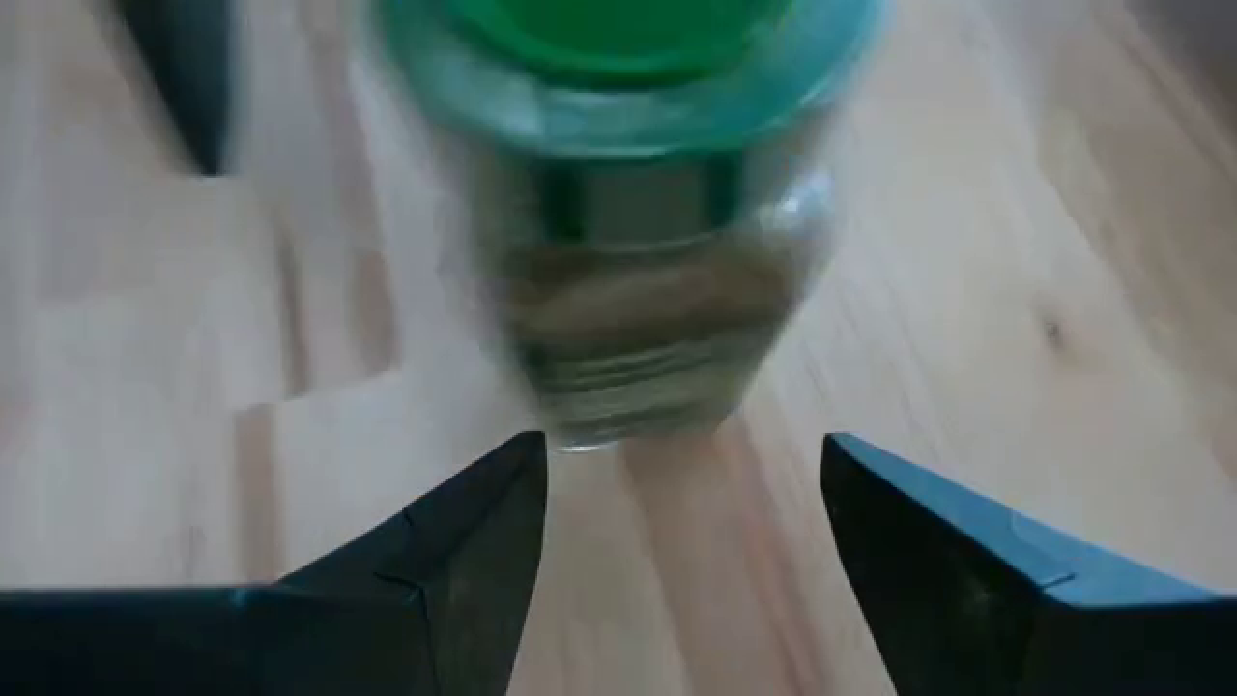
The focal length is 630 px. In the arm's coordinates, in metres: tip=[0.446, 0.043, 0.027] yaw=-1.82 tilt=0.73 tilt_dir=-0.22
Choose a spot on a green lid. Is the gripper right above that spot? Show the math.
Green lid: pixel (594, 41)
Spot straight below the gripper: (679, 488)
Offset right in the picture ≈ -0.013 m
Offset up in the picture ≈ 0.028 m
Picture right, in the arm's axes = (cos(yaw), sin(yaw)) = (cos(-1.82), sin(-1.82)) = (-0.247, -0.969)
Picture up, in the arm's axes = (-sin(yaw), cos(yaw)) = (0.969, -0.247)
Move = offset right * picture right + offset up * picture up = -0.013 * (-0.247, -0.969) + 0.028 * (0.969, -0.247) = (0.030, 0.006) m
Target = tip + move = (0.446, 0.043) + (0.030, 0.006) = (0.476, 0.049) m
Distance to move = sqrt(0.030^2 + 0.006^2) = 0.031 m
Lined up (within 0.02 m)? 0.031 >= 0.02, so no
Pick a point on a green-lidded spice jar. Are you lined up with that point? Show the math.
Green-lidded spice jar: pixel (629, 113)
Spot straight below the gripper: (679, 488)
Offset right in the picture ≈ -0.010 m
Offset up in the picture ≈ 0.022 m
Picture right, in the arm's axes = (cos(yaw), sin(yaw)) = (cos(-1.82), sin(-1.82)) = (-0.247, -0.969)
Picture up, in the arm's axes = (-sin(yaw), cos(yaw)) = (0.969, -0.247)
Move = offset right * picture right + offset up * picture up = -0.010 * (-0.247, -0.969) + 0.022 * (0.969, -0.247) = (0.024, 0.004) m
Target = tip + move = (0.446, 0.043) + (0.024, 0.004) = (0.470, 0.047) m
Distance to move = sqrt(0.024^2 + 0.004^2) = 0.024 m
Lined up (within 0.02 m)? 0.024 >= 0.02, so no
